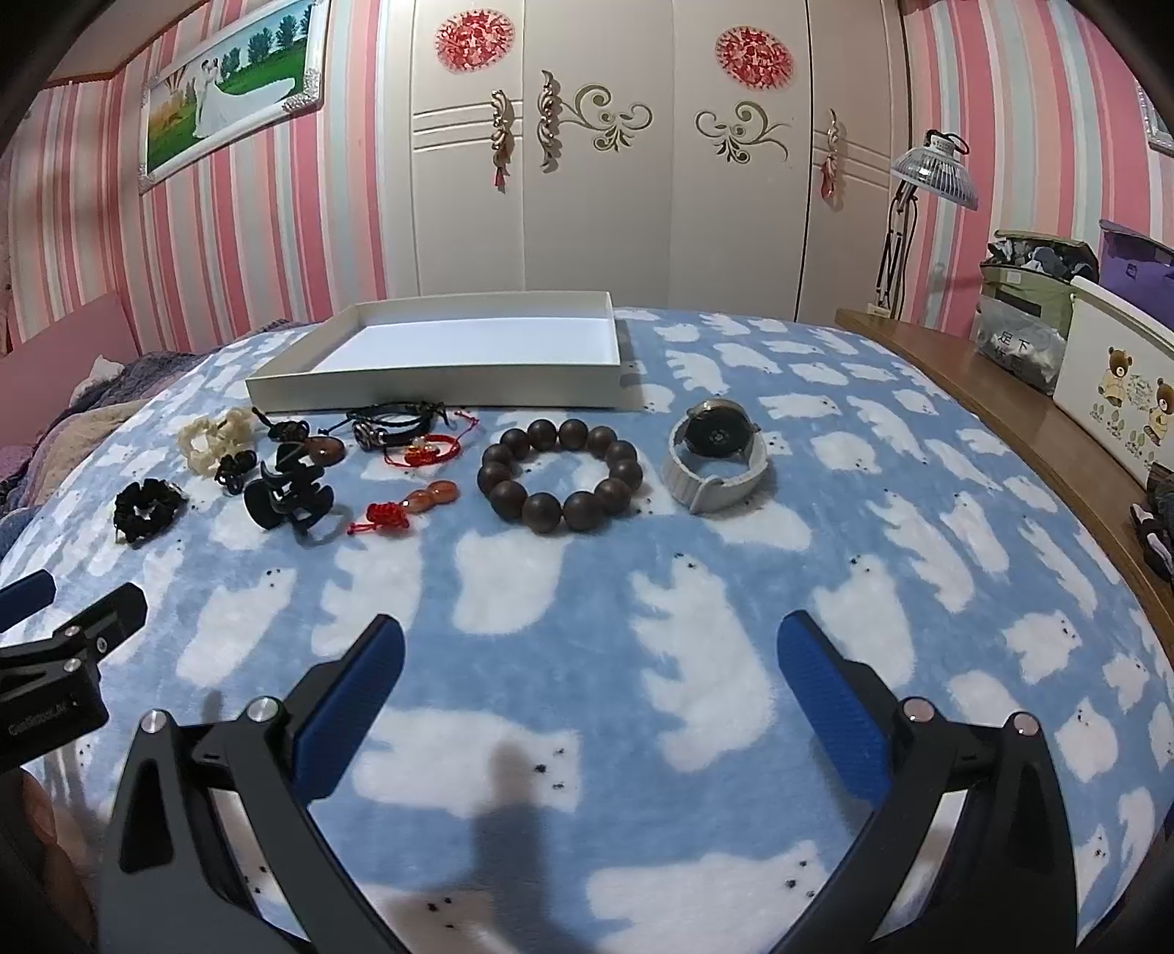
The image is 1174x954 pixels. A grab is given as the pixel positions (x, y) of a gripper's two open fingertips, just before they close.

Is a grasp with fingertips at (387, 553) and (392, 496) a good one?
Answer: Yes

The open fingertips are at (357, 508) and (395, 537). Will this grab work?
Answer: No

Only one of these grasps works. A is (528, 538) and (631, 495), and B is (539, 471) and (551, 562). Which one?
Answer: B

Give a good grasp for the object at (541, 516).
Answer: [[559, 495], [564, 542]]

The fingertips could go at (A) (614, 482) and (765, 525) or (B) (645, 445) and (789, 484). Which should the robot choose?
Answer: B

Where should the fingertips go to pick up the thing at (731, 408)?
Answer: [[651, 451], [782, 481]]

